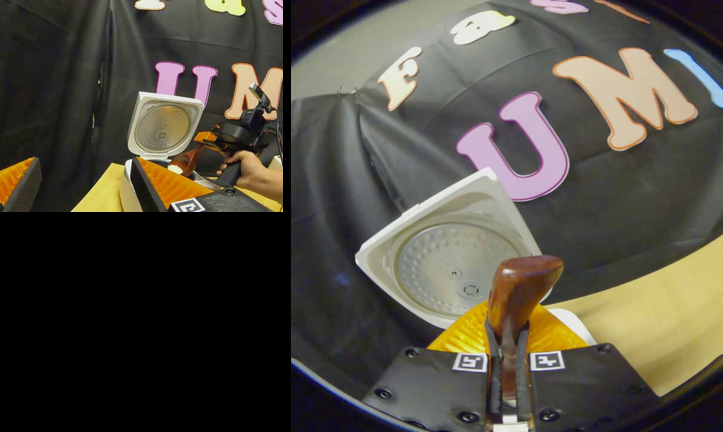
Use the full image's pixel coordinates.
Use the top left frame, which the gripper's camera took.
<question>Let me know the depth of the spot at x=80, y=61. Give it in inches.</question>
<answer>29.5 in</answer>
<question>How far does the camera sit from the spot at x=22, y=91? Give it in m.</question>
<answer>0.426 m</answer>
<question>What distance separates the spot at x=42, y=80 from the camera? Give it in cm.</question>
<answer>51.2 cm</answer>
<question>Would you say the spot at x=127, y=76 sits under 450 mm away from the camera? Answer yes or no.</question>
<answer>No</answer>
